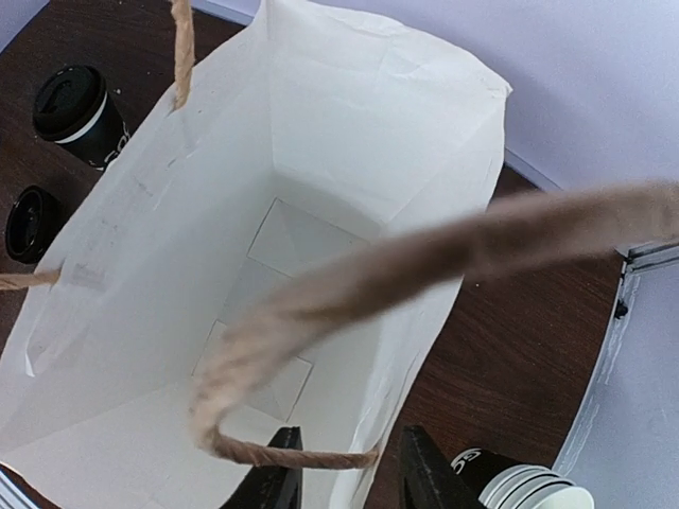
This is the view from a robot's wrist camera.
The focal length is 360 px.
### checking depth order, the point at [564, 419] or the point at [542, 36] nearer the camera?
The point at [542, 36].

### Can you tell me whether the point at [552, 77] or the point at [76, 14] is closer to the camera?
The point at [552, 77].

### how far is the point at [552, 77] from the point at [139, 46] in real life
A rough figure will do.
54 cm.

### I want to know how far the point at [44, 204] is from the camera. A rough figure will do.
30 cm.

### Depth of the point at [139, 46] from the viewer? A rough figure will do.
40 cm.

### The point at [44, 204] from the point at [542, 36], distance? A rough figure will do.
55 cm.

### Can you estimate how far the point at [564, 419] is from the point at [76, 14]? A rough figure will do.
97 cm.

